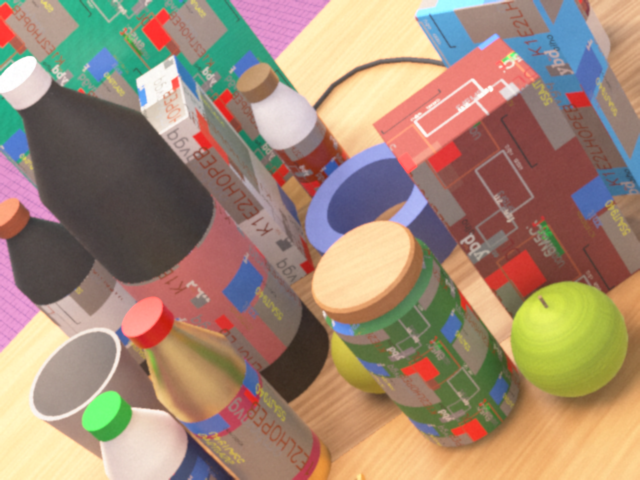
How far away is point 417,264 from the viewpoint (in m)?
0.822

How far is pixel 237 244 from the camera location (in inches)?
37.73

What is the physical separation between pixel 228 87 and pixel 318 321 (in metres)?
0.225

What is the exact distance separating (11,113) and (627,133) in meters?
0.454

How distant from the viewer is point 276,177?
1.196 meters

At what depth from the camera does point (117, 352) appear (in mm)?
983

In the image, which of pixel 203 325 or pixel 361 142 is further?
pixel 361 142

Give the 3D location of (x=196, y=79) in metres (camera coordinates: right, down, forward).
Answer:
(-0.099, -0.129, 1.125)

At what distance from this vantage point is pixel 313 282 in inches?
33.43

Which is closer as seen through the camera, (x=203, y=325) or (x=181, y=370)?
(x=181, y=370)

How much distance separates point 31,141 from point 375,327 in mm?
251

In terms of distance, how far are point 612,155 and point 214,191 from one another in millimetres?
293

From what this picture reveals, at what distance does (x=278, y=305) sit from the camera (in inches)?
38.83

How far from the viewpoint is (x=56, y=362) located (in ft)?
3.364

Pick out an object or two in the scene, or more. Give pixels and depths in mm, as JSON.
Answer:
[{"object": "bottle", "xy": [291, 128], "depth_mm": 1068}]

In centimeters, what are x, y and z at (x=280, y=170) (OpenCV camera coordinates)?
(-3.4, -5.9, 119.6)

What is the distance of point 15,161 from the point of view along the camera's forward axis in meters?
1.066

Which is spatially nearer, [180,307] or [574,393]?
[574,393]
